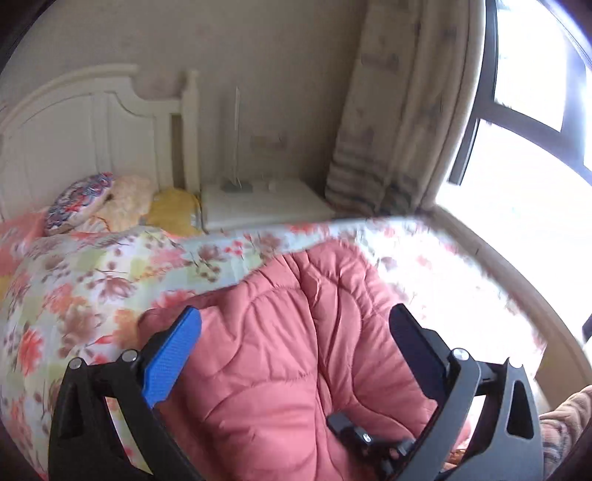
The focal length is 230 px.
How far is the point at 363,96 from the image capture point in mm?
757

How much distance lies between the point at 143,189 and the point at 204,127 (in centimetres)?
37.5

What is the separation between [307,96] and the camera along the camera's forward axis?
3.043 feet

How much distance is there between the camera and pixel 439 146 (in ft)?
1.774

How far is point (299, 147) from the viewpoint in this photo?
108.1 cm

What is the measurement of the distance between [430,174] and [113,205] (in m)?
1.058

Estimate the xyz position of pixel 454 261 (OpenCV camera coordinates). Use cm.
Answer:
(41.1, 4.5, 48.1)

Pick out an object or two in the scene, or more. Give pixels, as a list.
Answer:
- pink jacket (281, 351)

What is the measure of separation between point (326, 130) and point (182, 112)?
711 millimetres

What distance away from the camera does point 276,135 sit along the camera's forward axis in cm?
100.2

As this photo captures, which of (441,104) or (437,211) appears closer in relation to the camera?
(441,104)

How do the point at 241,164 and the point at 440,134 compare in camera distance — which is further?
the point at 241,164

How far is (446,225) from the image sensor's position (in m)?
0.609

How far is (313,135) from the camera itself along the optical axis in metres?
1.068

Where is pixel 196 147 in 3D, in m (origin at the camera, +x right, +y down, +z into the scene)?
(-0.428, -0.415, 0.858)

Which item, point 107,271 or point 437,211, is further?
point 437,211

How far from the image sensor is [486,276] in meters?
0.446

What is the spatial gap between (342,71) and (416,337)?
4.025 feet
